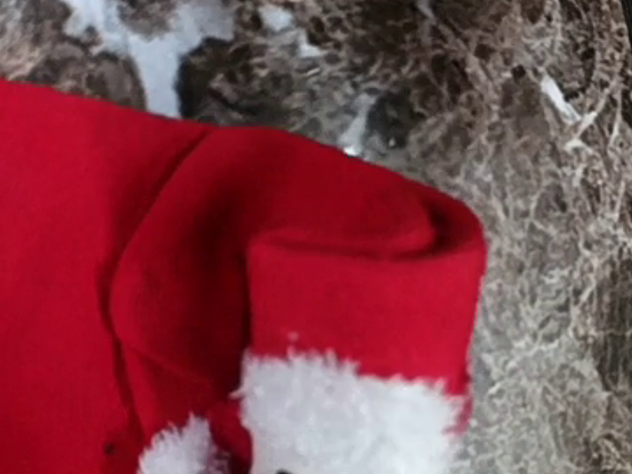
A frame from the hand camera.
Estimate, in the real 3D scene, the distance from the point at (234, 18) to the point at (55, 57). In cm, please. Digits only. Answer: 2.8
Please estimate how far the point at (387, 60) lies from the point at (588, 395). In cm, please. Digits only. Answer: 8.0
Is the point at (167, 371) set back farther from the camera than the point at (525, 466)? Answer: no
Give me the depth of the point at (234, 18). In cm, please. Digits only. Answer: 9.0
